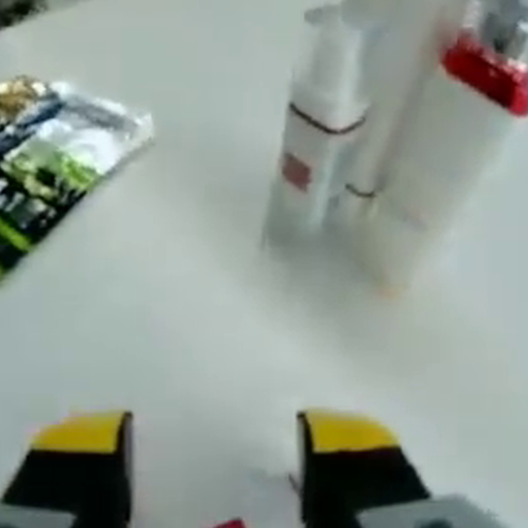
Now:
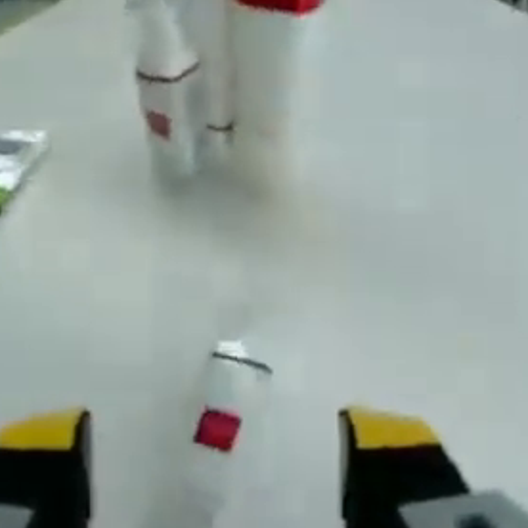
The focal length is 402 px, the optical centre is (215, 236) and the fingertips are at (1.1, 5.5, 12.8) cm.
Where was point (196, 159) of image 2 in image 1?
[323, 221]
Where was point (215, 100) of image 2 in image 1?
[367, 160]
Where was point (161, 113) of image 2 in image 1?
[304, 160]
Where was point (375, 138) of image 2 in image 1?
[503, 241]
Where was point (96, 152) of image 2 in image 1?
[203, 160]
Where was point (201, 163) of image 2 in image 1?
[327, 226]
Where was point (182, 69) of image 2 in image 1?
[349, 122]
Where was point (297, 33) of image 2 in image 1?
[499, 131]
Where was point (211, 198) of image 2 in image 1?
[321, 265]
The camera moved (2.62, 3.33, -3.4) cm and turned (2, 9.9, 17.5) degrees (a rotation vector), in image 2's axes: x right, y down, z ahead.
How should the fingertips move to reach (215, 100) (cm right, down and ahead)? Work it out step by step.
In image 1: (367, 160)
Lens distortion: too large to triangulate
Depth by eye ≈ 21.7 cm
Right of the camera ≈ 0.0 cm
Down from the camera ≈ -7.7 cm
Offset = (right, down, depth) - fingertips = (0.0, -7.7, 21.7) - (1.1, 5.5, 12.8) = (-1.1, -13.2, 8.9) cm
Is that point where the fingertips would close? no
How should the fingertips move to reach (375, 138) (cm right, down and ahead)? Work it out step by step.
In image 1: (503, 241)
Lens distortion: too large to triangulate
Depth by eye ≈ 28.9 cm
Right of the camera ≈ 12.5 cm
Down from the camera ≈ -7.6 cm
Offset = (right, down, depth) - fingertips = (12.5, -7.6, 28.9) - (1.1, 5.5, 12.8) = (11.4, -13.1, 16.1) cm
Is that point where the fingertips would close? no
